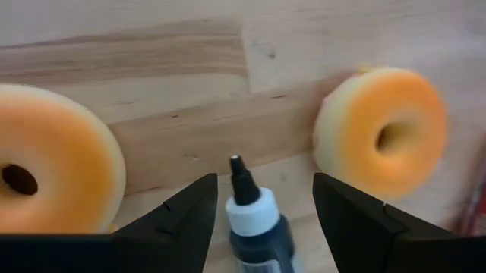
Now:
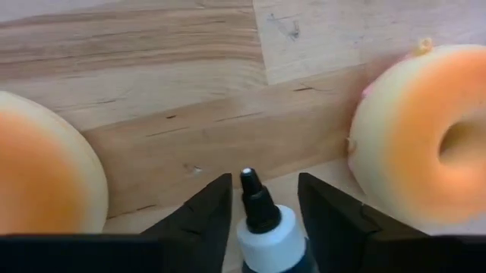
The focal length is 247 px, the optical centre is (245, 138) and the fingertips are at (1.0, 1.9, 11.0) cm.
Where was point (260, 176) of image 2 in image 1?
[245, 163]
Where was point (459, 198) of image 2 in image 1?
[391, 179]
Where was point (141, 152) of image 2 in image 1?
[152, 142]
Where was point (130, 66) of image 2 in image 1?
[146, 76]
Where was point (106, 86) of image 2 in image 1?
[128, 90]
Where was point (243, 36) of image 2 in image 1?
[233, 56]
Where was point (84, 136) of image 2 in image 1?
[109, 128]
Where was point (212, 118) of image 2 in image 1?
[206, 118]
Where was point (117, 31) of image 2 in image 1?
[138, 49]
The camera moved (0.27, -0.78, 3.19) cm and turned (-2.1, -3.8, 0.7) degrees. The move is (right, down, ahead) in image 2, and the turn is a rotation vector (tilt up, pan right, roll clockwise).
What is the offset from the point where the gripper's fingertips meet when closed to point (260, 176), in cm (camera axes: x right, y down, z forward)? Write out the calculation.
In image 1: (245, 163)
Lens distortion: small
Corrected for the turn = (245, 163) rotated by (2.1, 3.8, -0.7) degrees = (262, 154)
Disparity in y = 154 - 176 = -22 px
Pixels from centre = 154 - 138 = 16 px
Depth = (focal length × move down - pixels from centre × move ahead) / disparity = (247 × (-0.78) - 16 × 3.19) / (-22) = (-192.66 - 51.04) / (-22) = -243.7 / (-22) = 11.1 cm
Right of the camera = (x - centre x) × depth / focal length = (260 - 245) × 11.1 / 247 = 0.7 cm
Down from the camera = (y - centre y) × depth / focal length = (176 - 138) × 11.1 / 247 = 1.7 cm
Offset = (right, down, depth) - fingertips = (0.7, 1.7, 11.1) - (1.0, 1.9, 11.0) = (-0.3, -0.2, 0.1) cm
Between the fingers? yes
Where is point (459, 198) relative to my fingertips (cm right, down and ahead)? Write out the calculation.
In image 1: (391, 179)
Lens distortion: small
Corrected for the turn = (391, 179) rotated by (2.1, 3.8, -0.7) degrees = (414, 169)
Disparity in x = 414 - 459 = -45 px
Pixels from centre = 414 - 245 = 169 px
Depth = (focal length × move right - pixels from centre × move ahead) / disparity = (247 × 0.27 - 169 × 3.19) / (-45) = (66.69 - 539.11) / (-45) = -472.42 / (-45) = 10.5 cm
Right of the camera ≈ 9.3 cm
Down from the camera ≈ 2.6 cm
Offset = (right, down, depth) - fingertips = (9.3, 2.6, 10.5) - (1.0, 1.9, 11.0) = (8.3, 0.7, -0.5) cm
Between the fingers? no
